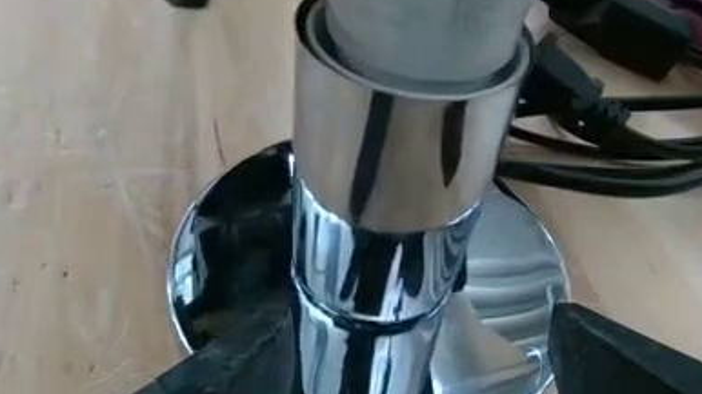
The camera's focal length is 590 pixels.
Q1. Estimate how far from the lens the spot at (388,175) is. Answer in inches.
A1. 4 inches

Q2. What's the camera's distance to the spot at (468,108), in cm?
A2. 9 centimetres

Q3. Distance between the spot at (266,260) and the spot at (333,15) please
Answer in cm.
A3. 6 centimetres

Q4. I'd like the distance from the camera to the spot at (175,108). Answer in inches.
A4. 8 inches

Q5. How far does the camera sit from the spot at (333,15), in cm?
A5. 9 centimetres

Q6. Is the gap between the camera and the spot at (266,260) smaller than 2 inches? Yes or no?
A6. no

